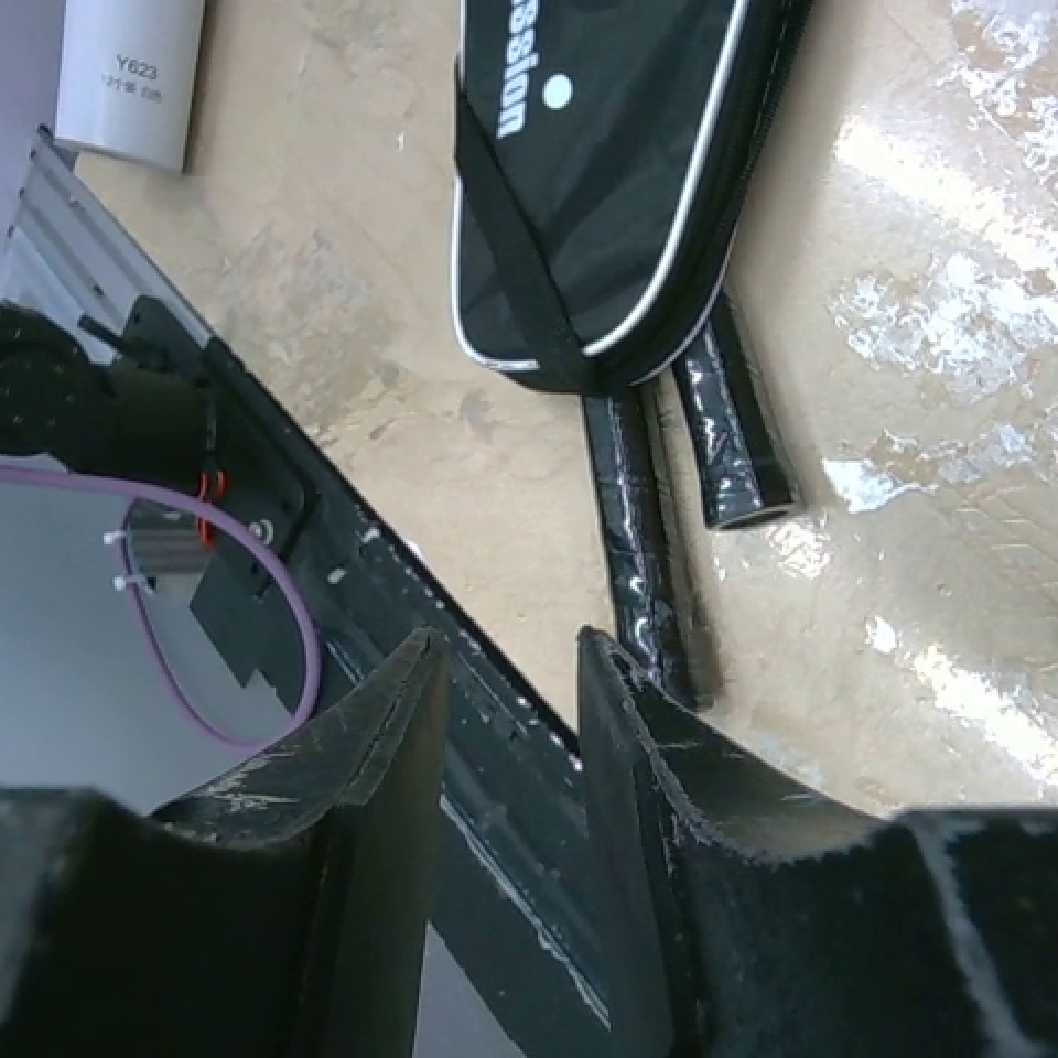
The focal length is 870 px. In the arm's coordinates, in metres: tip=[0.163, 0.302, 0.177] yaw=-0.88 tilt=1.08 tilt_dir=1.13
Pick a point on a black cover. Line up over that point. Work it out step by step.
Black cover: pixel (602, 144)
Going straight down, the gripper lands at: (829, 618)
Error right in the picture ≈ -0.052 m
Error up in the picture ≈ 0.152 m
Picture right, in the arm's axes = (cos(yaw), sin(yaw)) = (cos(-0.88), sin(-0.88)) = (0.637, -0.771)
Picture up, in the arm's axes = (-sin(yaw), cos(yaw)) = (0.771, 0.637)
Move = error right × picture right + error up × picture up = -0.052 × (0.637, -0.771) + 0.152 × (0.771, 0.637) = (0.084, 0.137) m
Target = tip + move = (0.163, 0.302) + (0.084, 0.137) = (0.247, 0.439) m
Distance to move = √(0.084² + 0.137²) = 0.161 m
Lined up before moving (within 0.02 m)? 0.161 ≥ 0.02, so no
